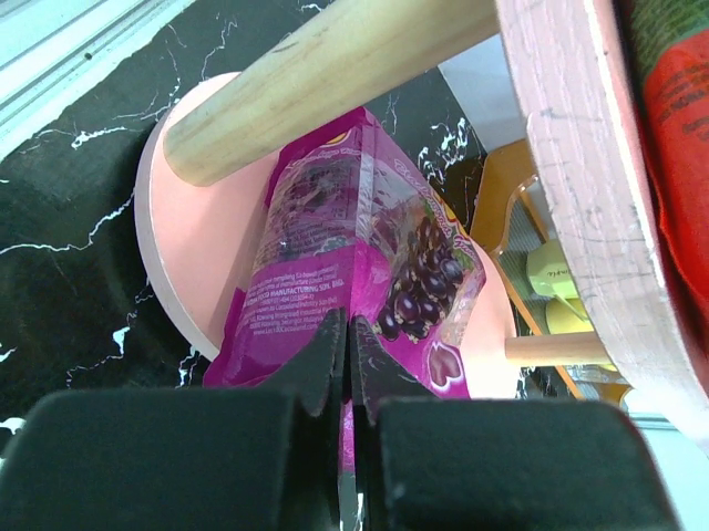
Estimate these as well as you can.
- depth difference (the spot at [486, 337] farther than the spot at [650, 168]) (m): 0.30
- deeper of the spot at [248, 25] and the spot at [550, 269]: spot at [550, 269]
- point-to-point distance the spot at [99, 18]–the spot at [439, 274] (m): 0.21
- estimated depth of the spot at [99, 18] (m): 0.21
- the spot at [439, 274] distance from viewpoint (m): 0.21
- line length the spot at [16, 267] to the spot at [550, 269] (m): 0.52
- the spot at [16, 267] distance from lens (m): 0.16
